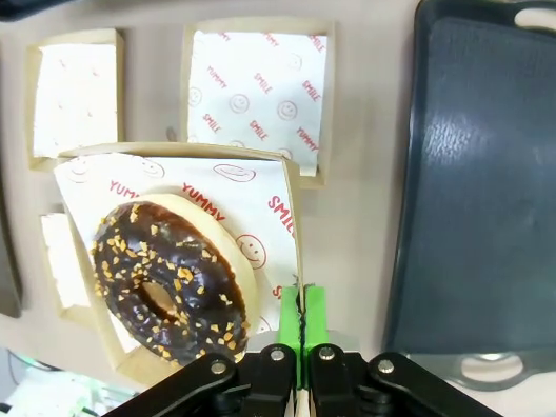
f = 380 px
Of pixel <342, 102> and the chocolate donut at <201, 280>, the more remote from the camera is pixel <342, 102>.
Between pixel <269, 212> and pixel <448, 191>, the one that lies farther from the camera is pixel <448, 191>.
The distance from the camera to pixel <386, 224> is 35.7 centimetres.
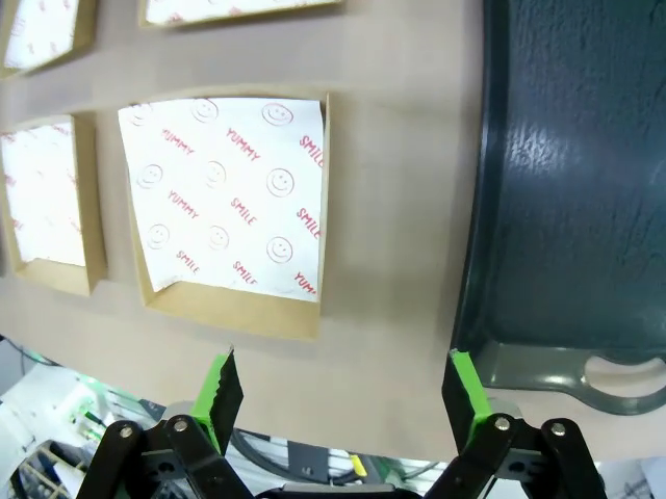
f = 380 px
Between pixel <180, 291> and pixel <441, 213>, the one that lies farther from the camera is pixel <180, 291>.
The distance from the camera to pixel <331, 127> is 21.0 centimetres.
